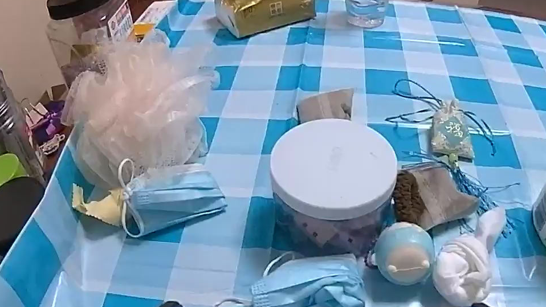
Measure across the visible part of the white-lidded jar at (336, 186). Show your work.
Actual span ≈ 8.7 cm
Edges: (272, 186), (393, 187)
Span in pixels = sqrt((393 - 272)^2 + (187 - 186)^2) = 121 px
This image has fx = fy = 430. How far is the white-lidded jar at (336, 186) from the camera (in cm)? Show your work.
Distance = focal length * actual span / span in pixels = 430 * 8.7 / 121 = 30.9 cm
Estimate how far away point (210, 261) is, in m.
0.339
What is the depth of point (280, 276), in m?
0.294
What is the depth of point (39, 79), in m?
1.150
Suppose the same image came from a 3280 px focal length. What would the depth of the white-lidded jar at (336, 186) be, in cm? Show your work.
Distance = focal length * actual span / span in pixels = 3280 * 8.7 / 121 = 235.8 cm
